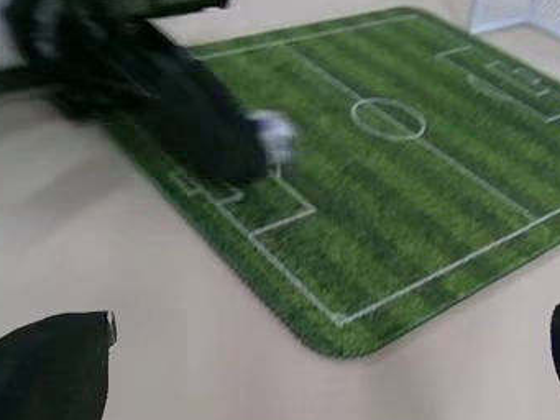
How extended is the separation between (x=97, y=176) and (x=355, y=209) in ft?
0.331

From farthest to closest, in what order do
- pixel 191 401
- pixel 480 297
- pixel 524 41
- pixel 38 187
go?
pixel 524 41 > pixel 38 187 > pixel 480 297 > pixel 191 401

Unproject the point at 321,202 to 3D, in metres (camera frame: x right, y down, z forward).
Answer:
(0.016, -0.003, 0.256)

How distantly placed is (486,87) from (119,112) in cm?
19.3

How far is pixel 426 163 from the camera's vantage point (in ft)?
0.940

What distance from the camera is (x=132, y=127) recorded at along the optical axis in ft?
0.938

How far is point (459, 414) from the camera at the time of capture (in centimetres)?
18.2

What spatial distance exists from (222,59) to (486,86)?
0.467 feet

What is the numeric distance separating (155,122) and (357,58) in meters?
0.155

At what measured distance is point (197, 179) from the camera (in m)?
0.260

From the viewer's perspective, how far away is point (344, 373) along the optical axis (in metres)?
0.191

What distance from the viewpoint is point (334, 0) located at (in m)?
0.437

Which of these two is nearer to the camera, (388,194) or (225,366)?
(225,366)

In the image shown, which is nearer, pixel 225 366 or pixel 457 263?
pixel 225 366

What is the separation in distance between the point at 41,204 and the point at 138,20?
0.077 meters

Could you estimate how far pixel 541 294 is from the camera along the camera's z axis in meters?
0.227

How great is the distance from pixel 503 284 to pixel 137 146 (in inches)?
6.10

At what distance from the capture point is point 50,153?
268 millimetres

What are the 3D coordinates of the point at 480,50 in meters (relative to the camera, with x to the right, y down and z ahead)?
(0.119, -0.095, 0.394)

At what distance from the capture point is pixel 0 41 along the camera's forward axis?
26.8cm

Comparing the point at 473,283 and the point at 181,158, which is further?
the point at 181,158

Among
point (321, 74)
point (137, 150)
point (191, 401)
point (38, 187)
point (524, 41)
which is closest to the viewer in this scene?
point (191, 401)

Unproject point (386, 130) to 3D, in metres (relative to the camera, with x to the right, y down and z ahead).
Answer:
(0.050, -0.037, 0.306)
